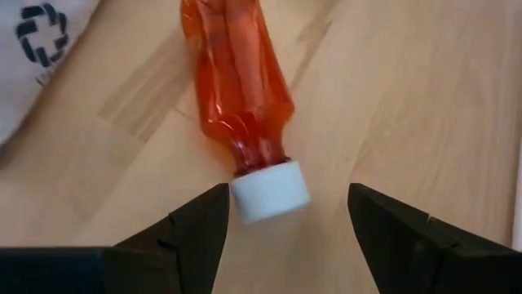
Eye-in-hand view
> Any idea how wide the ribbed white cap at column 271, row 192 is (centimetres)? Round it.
2
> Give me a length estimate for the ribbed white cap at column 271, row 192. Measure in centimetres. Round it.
3
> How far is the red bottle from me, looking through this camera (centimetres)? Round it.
10
